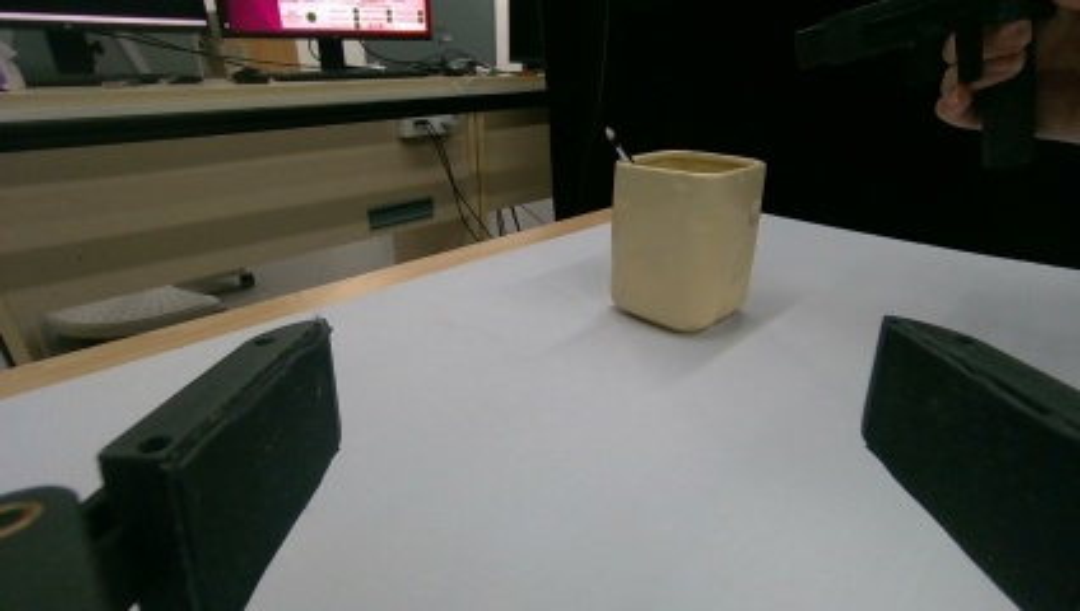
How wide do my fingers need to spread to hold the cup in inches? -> To grasp the cup, the gripper must open about 3.9 in.
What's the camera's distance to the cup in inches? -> The range from the camera to the cup is 13.6 in.
